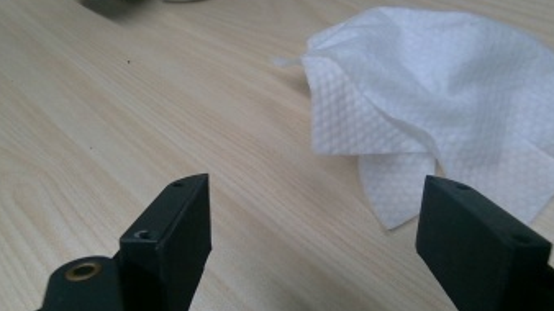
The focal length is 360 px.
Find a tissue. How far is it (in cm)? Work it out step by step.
Pixel: (459, 99)
Endpoints: (355, 15), (537, 213)
Size in the image = sqrt((537 - 355)^2 + (213 - 15)^2) = 269 px
Physical size ≈ 10.7 cm
Depth = focal length * physical size / size in the image = 360 * 10.7 / 269 = 14.3 cm
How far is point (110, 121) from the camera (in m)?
0.190
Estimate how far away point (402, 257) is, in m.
0.132
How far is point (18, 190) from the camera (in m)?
0.177
